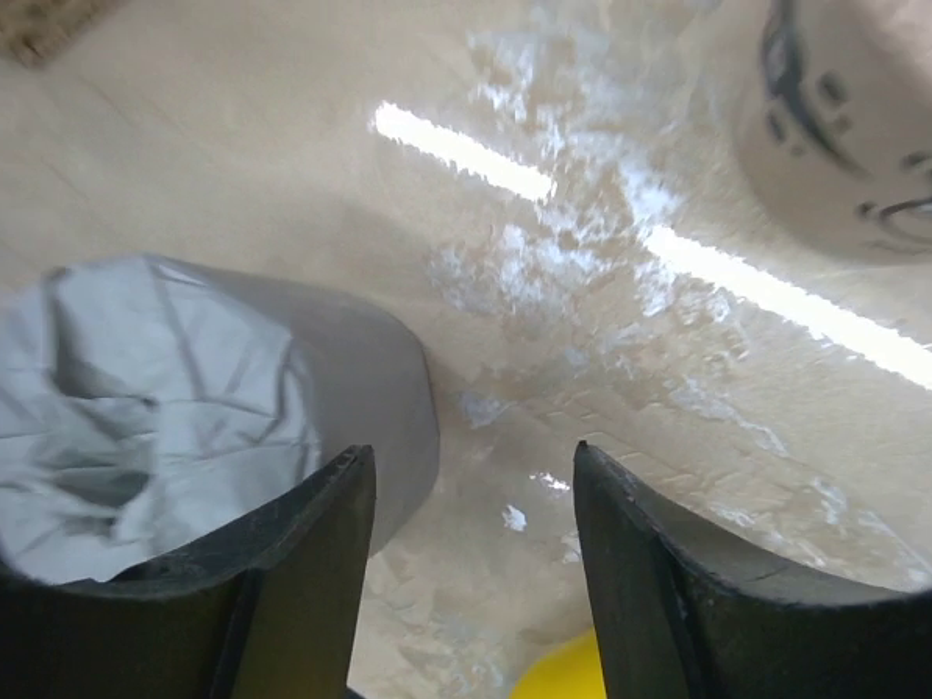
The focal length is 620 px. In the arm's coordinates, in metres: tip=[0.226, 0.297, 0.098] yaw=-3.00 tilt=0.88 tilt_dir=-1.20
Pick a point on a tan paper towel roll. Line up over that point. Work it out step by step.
Tan paper towel roll: pixel (851, 117)
Going straight down, the gripper lands at: (539, 422)
Offset right in the picture: about 0.083 m
Offset up in the picture: about 0.075 m
Picture right, in the arm's axes = (cos(yaw), sin(yaw)) = (cos(-3.00), sin(-3.00)) = (-0.990, -0.141)
Picture up, in the arm's axes = (-sin(yaw), cos(yaw)) = (0.141, -0.990)
Move = offset right * picture right + offset up * picture up = 0.083 * (-0.990, -0.141) + 0.075 * (0.141, -0.990) = (-0.072, -0.086) m
Target = tip + move = (0.226, 0.297) + (-0.072, -0.086) = (0.154, 0.211) m
Distance to move = sqrt((-0.072)^2 + (-0.086)^2) = 0.112 m
Lined up already (within 0.02 m)? 0.112 >= 0.02, so no
